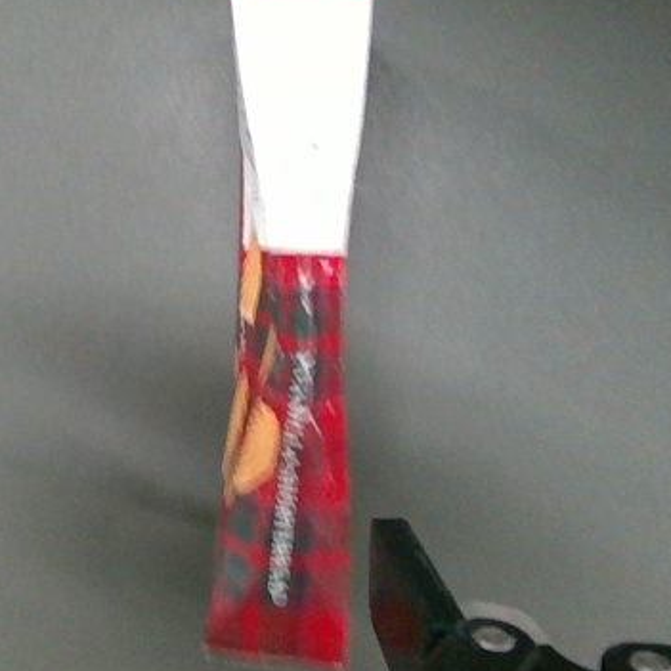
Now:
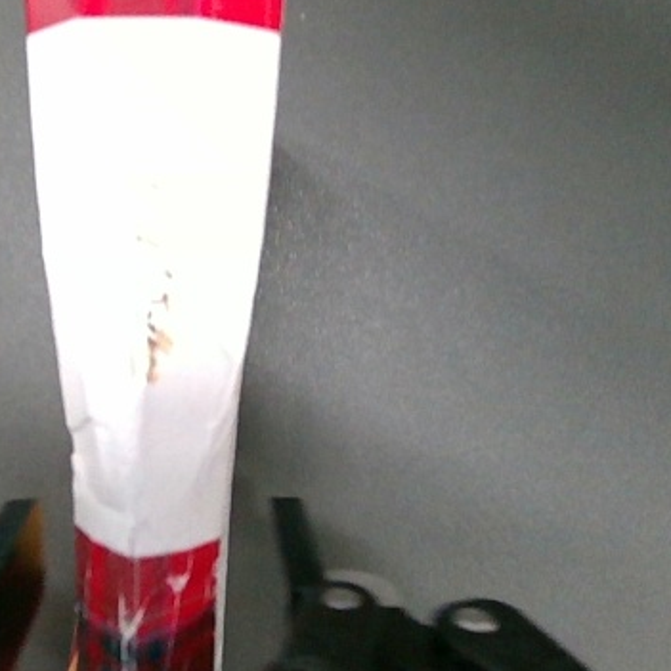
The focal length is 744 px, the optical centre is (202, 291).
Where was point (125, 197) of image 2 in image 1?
[292, 75]
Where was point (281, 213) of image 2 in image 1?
[367, 89]
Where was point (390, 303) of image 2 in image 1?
[445, 149]
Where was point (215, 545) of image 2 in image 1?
[343, 254]
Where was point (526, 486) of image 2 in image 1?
[539, 271]
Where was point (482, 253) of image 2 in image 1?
[511, 111]
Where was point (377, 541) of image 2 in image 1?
[436, 311]
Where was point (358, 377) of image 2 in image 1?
[422, 201]
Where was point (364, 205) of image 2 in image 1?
[425, 81]
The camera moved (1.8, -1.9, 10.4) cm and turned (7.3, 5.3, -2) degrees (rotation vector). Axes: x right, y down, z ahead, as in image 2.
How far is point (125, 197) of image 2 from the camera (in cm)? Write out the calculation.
Same point in image 1: (292, 75)
Lens distortion: small
Without the rotation = (292, 75) rotated by (-7.3, -5.3, 2) degrees = (227, 178)
Shift in x = 227 − 125 = 102 px
Pixels from centre = 227 − 202 = 25 px
Depth = (focal length × move right − pixels from centre × move ahead) ÷ shift = (744 × 1.8 − 25 × 10.4) ÷ 102 = (1339.2 − 260) ÷ 102 = 1079.2 ÷ 102 = 10.6 cm
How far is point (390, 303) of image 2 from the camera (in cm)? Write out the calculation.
Same point in image 1: (445, 149)
Lens distortion: small
Without the rotation = (445, 149) rotated by (-7.3, -5.3, 2) degrees = (371, 255)
Shift in y = 255 − 303 = -48 px
Pixels from centre = 255 − 291 = -36 px
Depth = (focal length × move down − pixels from centre × move ahead) ÷ shift = (744 × (-1.9) − (-36) × 10.4) ÷ (-48) = (-1413.6 − (-374.4)) ÷ (-48) = -1039.2 ÷ (-48) = 21.7 cm
